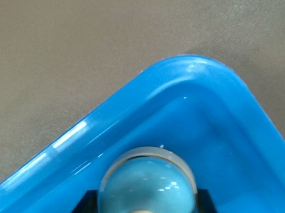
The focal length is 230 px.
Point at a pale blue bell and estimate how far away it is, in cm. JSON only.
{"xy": [146, 200], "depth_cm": 12.3}
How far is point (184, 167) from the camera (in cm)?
14.5
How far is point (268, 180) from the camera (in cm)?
14.0
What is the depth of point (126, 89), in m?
0.12
